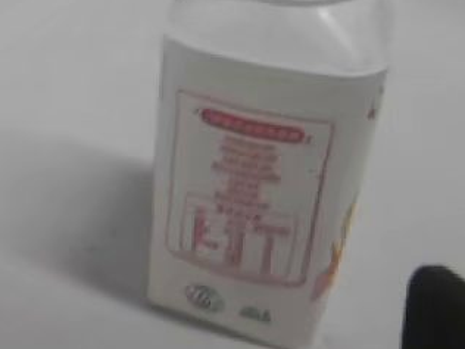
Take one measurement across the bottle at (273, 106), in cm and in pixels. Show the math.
Real size ≈ 5.4 cm
Endpoints: (160, 78), (373, 131)
Size in the image = √((373 − 160)² + (131 − 78)²) = 219 px
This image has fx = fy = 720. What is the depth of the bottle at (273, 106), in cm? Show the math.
Distance from the camera = focal length × real size ÷ size in the image = 720 × 5.4 ÷ 219 = 17.8 cm
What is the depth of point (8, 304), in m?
0.221
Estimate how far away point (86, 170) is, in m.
0.275
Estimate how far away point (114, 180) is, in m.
0.271
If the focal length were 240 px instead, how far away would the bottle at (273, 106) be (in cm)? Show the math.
Distance from the camera = focal length × real size ÷ size in the image = 240 × 5.4 ÷ 219 = 5.9 cm
